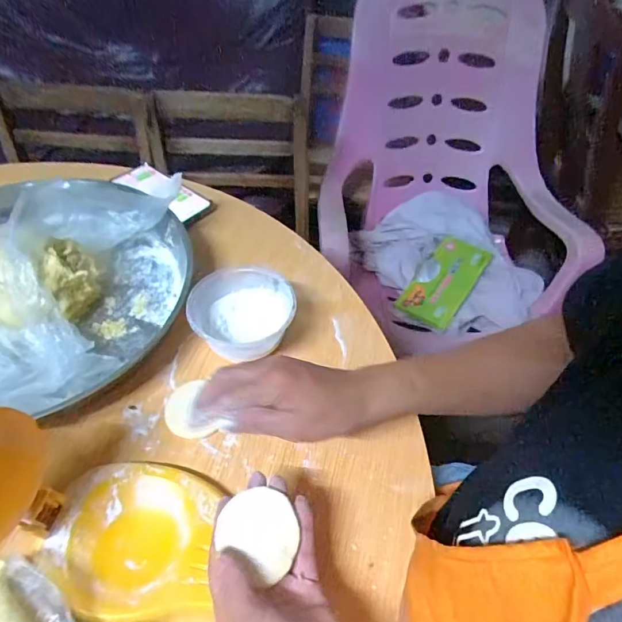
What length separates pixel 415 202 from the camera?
3.974 ft

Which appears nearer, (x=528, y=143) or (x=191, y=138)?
(x=191, y=138)

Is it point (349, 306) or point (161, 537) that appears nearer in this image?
point (161, 537)

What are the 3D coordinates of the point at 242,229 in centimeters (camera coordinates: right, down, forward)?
(-10.0, -12.0, 64.1)

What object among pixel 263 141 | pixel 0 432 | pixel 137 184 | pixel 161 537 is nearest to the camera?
pixel 0 432

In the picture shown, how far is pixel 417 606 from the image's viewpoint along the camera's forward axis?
287 millimetres

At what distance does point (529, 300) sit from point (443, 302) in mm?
210

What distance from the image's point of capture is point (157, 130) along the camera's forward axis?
3.213 feet

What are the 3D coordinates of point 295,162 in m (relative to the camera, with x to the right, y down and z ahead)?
(-0.036, -0.347, 1.027)

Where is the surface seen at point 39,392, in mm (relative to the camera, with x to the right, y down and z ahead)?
(-275, 82, 444)

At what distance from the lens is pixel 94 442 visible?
1.398ft

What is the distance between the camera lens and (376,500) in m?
0.407

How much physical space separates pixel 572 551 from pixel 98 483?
0.371 meters

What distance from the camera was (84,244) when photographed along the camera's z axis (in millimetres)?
596

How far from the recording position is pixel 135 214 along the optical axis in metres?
0.566

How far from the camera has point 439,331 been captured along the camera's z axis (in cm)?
104.5

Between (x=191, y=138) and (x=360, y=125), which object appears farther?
(x=360, y=125)

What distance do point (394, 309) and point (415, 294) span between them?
7.9 cm

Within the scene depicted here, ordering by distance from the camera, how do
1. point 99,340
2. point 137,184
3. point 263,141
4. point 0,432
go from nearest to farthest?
point 0,432 < point 99,340 < point 137,184 < point 263,141

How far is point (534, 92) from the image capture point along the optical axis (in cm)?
122.5

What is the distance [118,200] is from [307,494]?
1.405 feet

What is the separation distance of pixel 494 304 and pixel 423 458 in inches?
28.45

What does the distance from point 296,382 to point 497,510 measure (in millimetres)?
163
